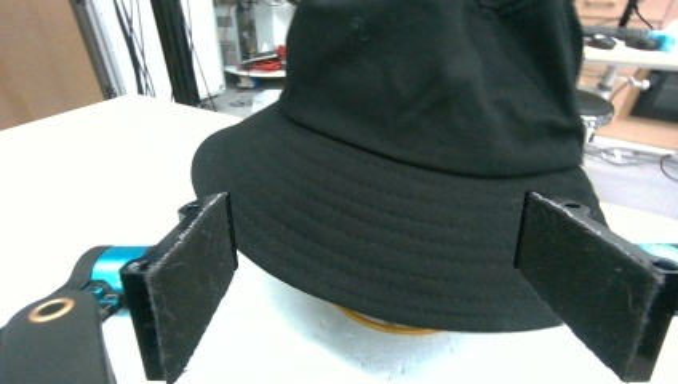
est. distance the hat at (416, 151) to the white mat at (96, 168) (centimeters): 47
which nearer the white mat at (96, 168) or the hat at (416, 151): hat
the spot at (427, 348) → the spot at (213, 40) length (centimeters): 256
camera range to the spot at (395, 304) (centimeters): 14
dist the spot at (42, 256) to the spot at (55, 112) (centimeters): 186
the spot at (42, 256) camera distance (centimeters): 32
